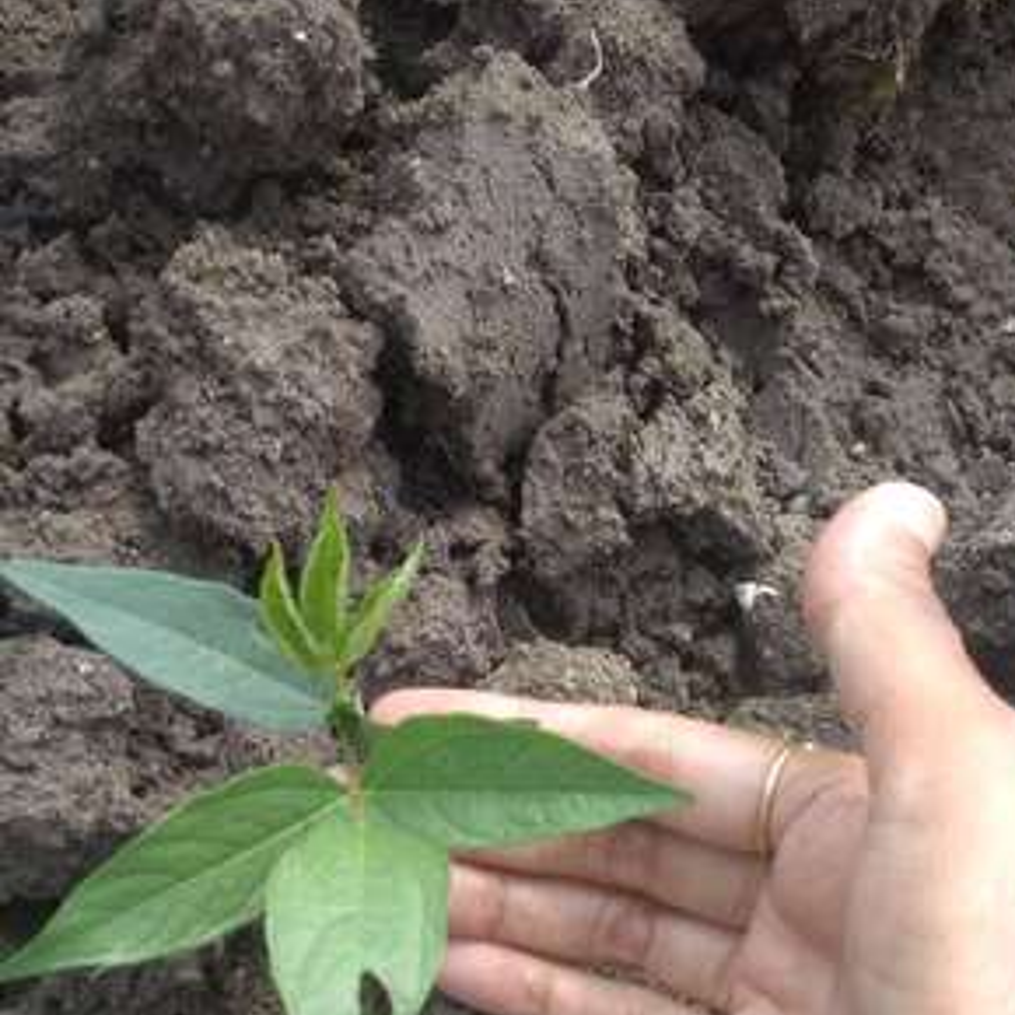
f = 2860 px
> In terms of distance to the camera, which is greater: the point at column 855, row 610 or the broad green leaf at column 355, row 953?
The point at column 855, row 610.
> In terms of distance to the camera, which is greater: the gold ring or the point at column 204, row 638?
The gold ring.
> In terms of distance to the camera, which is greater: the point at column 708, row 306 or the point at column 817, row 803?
The point at column 708, row 306.
